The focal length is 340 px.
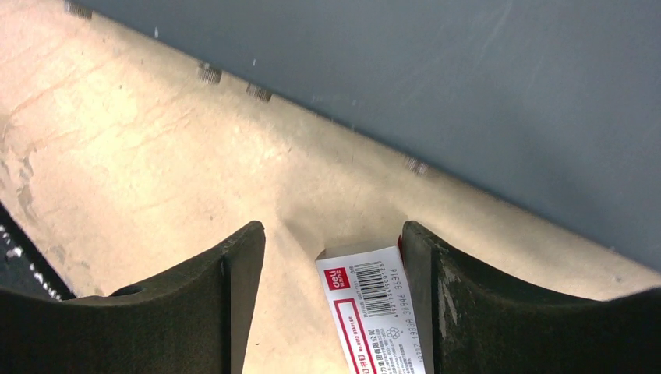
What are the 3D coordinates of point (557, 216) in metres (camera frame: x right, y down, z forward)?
(0.063, 0.007, 0.096)

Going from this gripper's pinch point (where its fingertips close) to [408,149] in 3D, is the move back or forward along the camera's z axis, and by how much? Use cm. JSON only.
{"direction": "back", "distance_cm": 4.7}

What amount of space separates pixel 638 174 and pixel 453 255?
0.05 metres

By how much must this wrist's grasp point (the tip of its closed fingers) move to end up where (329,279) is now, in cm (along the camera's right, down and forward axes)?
(-0.2, 2.4, 0.5)

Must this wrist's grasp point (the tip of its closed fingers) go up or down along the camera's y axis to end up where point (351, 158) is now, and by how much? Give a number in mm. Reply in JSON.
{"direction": "up", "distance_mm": 30}

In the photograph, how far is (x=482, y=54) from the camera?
0.303 ft

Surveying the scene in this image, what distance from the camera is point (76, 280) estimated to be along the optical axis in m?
0.21

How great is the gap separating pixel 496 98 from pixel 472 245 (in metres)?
0.07

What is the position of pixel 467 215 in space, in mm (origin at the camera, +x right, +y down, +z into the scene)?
(56, 10, 146)

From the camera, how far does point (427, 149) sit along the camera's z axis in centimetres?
10.1

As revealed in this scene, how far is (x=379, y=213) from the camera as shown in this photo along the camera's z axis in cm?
15.5

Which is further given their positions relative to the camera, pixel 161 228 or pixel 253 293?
pixel 161 228

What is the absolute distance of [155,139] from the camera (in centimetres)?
17.5

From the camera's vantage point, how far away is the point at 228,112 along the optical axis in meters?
0.16

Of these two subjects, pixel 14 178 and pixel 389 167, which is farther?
pixel 14 178

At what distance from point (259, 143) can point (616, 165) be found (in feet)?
0.44

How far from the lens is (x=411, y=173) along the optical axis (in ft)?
0.48

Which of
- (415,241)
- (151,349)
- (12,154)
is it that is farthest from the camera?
(12,154)

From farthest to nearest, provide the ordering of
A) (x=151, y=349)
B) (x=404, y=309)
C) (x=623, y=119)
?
(x=404, y=309), (x=623, y=119), (x=151, y=349)

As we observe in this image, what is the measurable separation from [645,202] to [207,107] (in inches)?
6.66

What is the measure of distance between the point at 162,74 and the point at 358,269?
0.438ft

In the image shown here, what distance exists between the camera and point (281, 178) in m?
0.16

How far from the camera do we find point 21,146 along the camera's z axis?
197mm

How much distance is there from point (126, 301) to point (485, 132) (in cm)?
9.5

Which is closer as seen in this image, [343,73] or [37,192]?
[343,73]

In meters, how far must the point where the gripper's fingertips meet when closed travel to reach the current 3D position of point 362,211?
0.02

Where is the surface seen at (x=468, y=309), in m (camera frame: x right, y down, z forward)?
(0.030, 0.026, 0.076)
